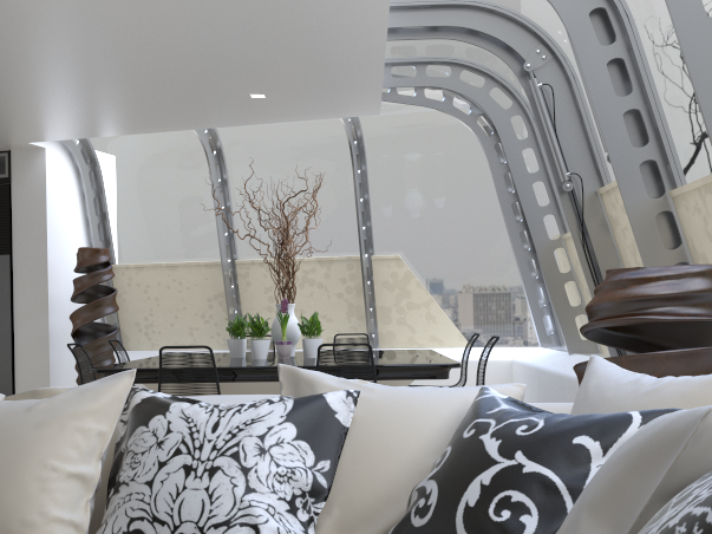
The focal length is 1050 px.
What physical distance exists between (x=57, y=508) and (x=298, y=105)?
7.18 meters

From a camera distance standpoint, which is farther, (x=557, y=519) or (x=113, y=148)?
(x=113, y=148)

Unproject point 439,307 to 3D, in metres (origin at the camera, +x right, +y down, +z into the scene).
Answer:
(0.88, 0.43, 11.10)

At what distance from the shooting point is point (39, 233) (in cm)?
1082

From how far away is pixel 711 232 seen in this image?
545cm

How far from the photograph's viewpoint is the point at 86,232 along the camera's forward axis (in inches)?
457

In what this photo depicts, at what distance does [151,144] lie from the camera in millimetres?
11372

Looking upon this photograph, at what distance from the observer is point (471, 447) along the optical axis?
2074mm

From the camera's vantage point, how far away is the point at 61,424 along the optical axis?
2.26 metres

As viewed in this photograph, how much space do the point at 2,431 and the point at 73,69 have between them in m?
5.72

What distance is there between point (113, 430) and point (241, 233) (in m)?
9.23

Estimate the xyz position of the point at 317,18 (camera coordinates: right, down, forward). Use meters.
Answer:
(-0.24, -1.51, 6.47)

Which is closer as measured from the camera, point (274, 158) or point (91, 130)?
point (91, 130)

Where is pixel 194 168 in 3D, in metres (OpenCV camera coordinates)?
(-1.77, -1.08, 11.43)

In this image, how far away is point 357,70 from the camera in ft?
25.8

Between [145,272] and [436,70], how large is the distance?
4.28m

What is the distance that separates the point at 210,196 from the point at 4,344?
8.94 ft

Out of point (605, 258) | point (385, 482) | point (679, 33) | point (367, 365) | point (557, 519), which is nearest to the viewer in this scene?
point (557, 519)

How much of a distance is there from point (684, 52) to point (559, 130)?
3001mm

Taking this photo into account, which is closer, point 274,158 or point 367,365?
point 367,365

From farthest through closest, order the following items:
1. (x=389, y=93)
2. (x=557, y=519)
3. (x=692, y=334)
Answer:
1. (x=389, y=93)
2. (x=692, y=334)
3. (x=557, y=519)

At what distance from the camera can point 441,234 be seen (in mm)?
10976

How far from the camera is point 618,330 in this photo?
3.97 m
